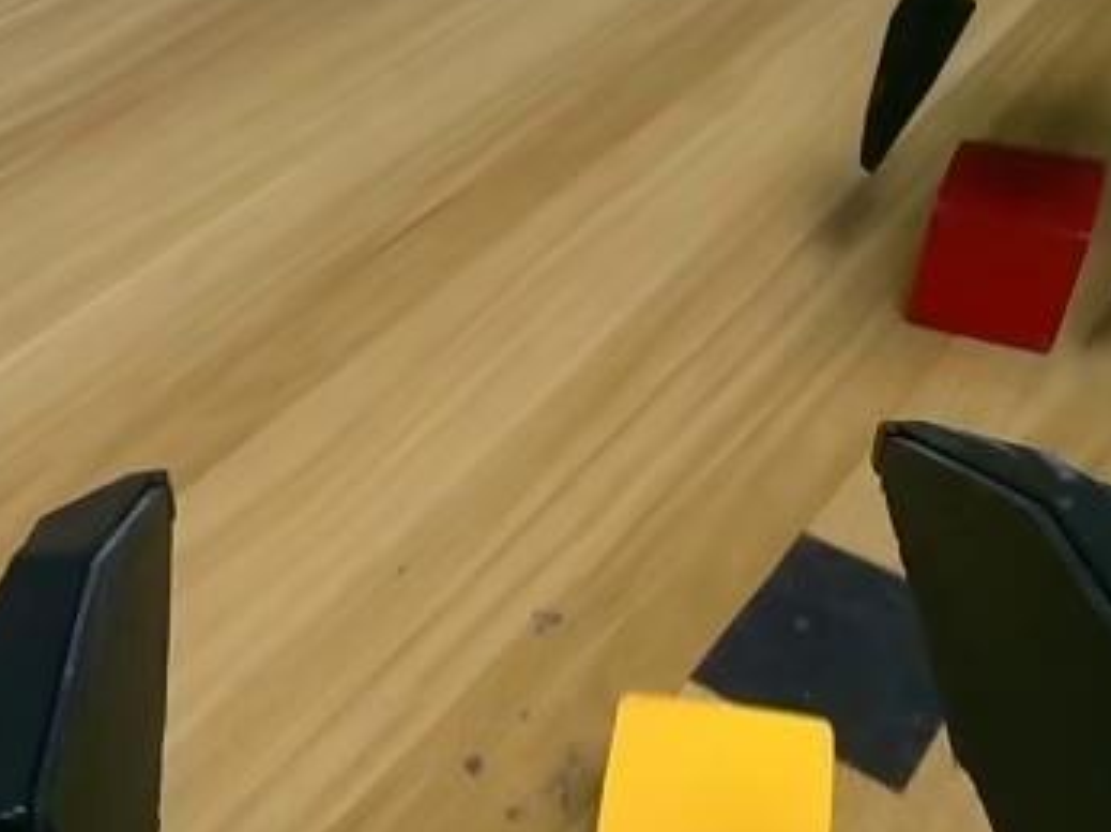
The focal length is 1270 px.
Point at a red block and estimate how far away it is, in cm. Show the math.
Pixel: (1009, 226)
Edge pixels: (933, 224), (1082, 262)
Size in pixels = sqrt((1082 - 933)**2 + (262 - 224)**2) = 154 px
Physical size ~ 3.7 cm
Depth = focal length * physical size / size in pixels = 1270 * 3.7 / 154 = 30.5 cm
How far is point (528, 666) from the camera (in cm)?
27.3
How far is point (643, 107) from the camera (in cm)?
43.1
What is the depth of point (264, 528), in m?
0.309
